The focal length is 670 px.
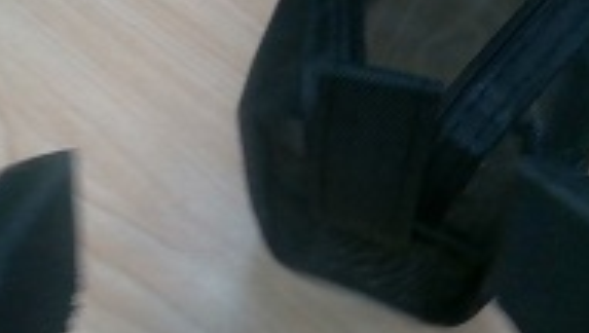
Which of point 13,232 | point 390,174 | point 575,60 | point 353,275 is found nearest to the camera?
point 13,232

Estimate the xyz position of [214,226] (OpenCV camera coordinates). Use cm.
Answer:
(-2.2, 1.7, 18.4)

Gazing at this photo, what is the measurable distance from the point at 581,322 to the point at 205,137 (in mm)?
140

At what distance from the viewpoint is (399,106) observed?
0.361 ft

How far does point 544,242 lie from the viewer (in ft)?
0.296

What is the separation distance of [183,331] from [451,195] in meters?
0.076

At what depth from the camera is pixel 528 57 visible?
134mm

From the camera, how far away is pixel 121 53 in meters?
0.230

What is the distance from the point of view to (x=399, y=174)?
11.9 cm

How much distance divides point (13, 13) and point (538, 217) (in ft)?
0.707

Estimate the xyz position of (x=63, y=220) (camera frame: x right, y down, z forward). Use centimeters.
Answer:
(-3.2, 0.7, 8.8)

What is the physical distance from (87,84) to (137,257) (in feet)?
0.239

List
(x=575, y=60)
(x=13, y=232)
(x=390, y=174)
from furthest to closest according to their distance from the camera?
(x=575, y=60), (x=390, y=174), (x=13, y=232)

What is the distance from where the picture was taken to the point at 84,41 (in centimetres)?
23.4

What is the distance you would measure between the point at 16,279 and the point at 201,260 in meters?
0.105

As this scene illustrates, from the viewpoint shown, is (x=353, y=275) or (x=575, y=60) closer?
(x=575, y=60)

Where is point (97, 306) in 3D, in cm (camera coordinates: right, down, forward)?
(-5.0, 3.6, 16.6)

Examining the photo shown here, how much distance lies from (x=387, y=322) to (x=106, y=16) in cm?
15.2

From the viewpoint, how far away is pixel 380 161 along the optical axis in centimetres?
11.8

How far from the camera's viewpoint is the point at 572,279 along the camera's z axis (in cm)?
8.5

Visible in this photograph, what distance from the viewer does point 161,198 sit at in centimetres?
18.9

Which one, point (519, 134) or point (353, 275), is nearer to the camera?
point (519, 134)
